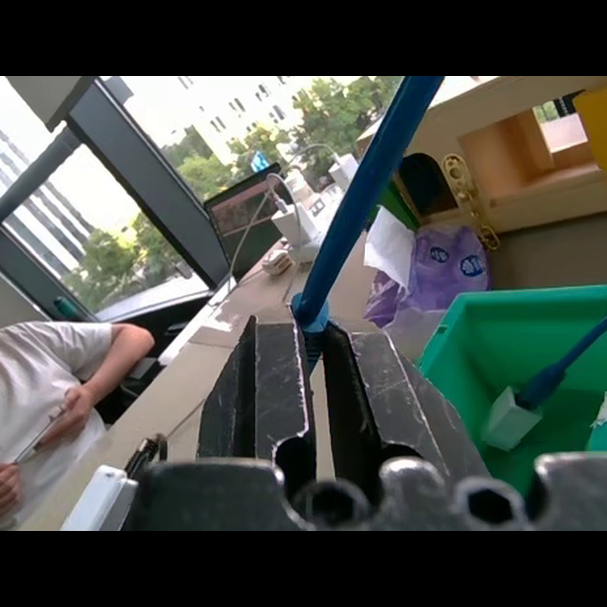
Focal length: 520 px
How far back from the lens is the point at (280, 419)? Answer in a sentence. The camera's distance to the point at (280, 419) comes out to 2.9 inches.
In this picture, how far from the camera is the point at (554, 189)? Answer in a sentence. From the lens, the point at (554, 189) is about 17.3 inches away.
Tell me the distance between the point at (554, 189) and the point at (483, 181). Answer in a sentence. The straight-line distance between the point at (554, 189) and the point at (483, 181) is 2.6 inches.
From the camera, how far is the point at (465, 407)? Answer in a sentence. In this image, the depth of the point at (465, 407) is roughly 12.8 inches.
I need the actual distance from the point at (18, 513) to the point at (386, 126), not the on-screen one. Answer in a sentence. The point at (18, 513) and the point at (386, 126) sit about 42.5 inches from each other.
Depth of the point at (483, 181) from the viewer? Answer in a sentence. The camera sees the point at (483, 181) at a depth of 19.2 inches.
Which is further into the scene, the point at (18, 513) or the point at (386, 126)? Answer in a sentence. In terms of distance to the camera, between the point at (18, 513) and the point at (386, 126) the larger belongs to the point at (18, 513).
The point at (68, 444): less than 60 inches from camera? yep
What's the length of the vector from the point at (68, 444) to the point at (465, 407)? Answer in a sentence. Measured in 3D, the distance from the point at (68, 444) to the point at (465, 407) is 35.2 inches.
